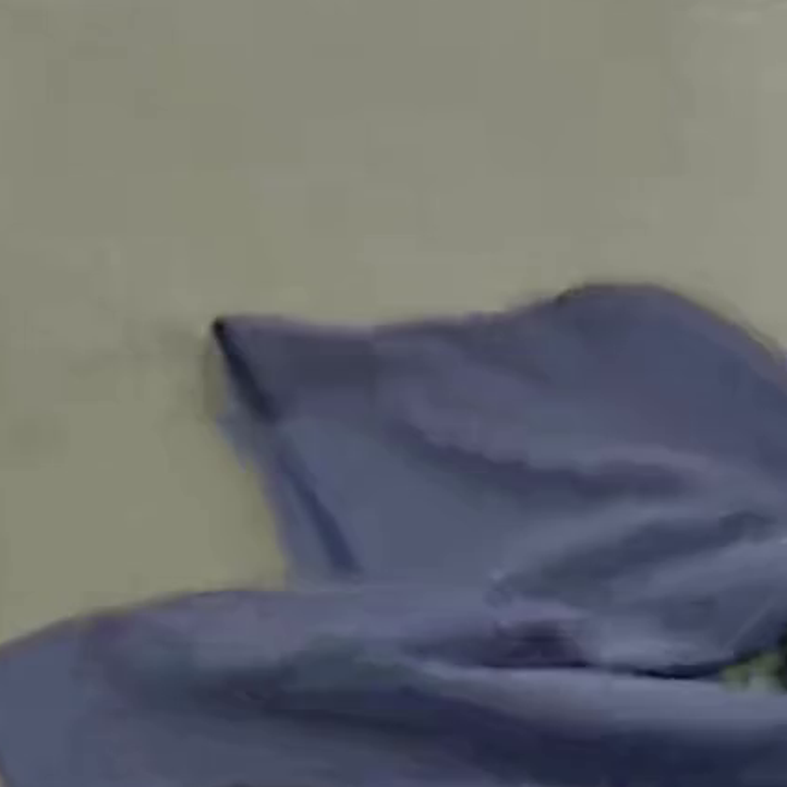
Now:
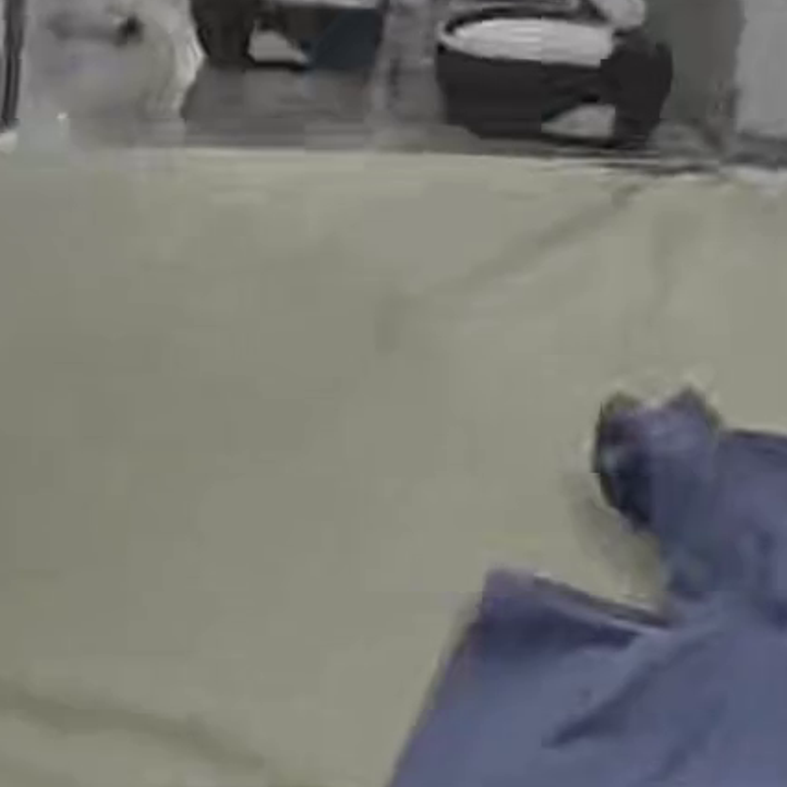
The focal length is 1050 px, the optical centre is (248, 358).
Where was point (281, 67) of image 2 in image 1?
out of view
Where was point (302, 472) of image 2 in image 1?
[566, 180]
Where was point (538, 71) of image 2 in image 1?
out of view
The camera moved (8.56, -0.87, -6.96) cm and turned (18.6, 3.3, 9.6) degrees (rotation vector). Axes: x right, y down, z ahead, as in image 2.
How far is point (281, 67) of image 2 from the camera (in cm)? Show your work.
In image 1: out of view, so can't triangulate
Estimated depth ≈ 375.2 cm
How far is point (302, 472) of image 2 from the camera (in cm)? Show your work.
In image 1: (566, 180)
Lens distortion: too large to triangulate
Estimated depth ≈ 53.6 cm
